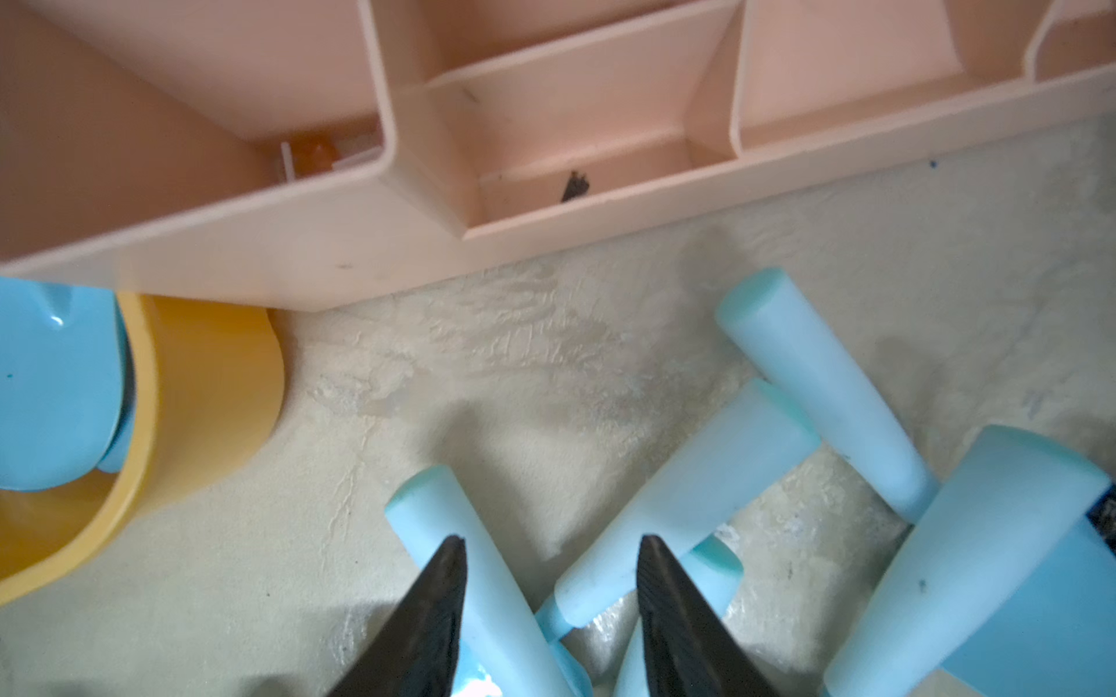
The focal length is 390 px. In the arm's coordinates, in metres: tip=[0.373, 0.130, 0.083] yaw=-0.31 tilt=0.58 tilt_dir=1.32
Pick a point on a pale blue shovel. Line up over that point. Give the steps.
Pale blue shovel: pixel (483, 603)
Going straight down, the gripper lands at: (559, 497)
Error right in the image ~ -0.025 m
Error up in the image ~ -0.026 m
Image right, in the arm's axes = (cos(yaw), sin(yaw)) = (cos(-0.31), sin(-0.31)) = (0.952, -0.305)
Image up, in the arm's axes = (-sin(yaw), cos(yaw)) = (0.305, 0.952)
Move = error right * image right + error up * image up = -0.025 * (0.952, -0.305) + (-0.026) * (0.305, 0.952) = (-0.032, -0.017) m
Goal = tip + move = (0.373, 0.130) + (-0.032, -0.017) = (0.341, 0.113) m
Distance to move = sqrt((-0.032)**2 + (-0.017)**2) = 0.036 m
Lined up before the move (within 0.02 m)? 0.036 >= 0.02, so no
